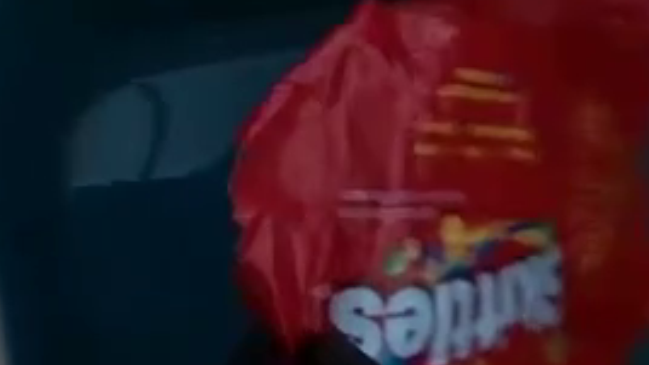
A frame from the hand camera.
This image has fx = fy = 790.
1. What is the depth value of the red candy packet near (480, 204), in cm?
13.7 centimetres
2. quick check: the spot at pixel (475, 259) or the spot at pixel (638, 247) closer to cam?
the spot at pixel (475, 259)
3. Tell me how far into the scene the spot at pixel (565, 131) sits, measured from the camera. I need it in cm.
15.0 centimetres
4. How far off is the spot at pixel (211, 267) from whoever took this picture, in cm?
15.3 centimetres
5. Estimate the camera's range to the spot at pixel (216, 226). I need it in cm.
15.3 centimetres
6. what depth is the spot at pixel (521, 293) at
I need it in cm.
14.2 centimetres
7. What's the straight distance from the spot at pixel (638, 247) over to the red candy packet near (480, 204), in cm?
4.0 centimetres
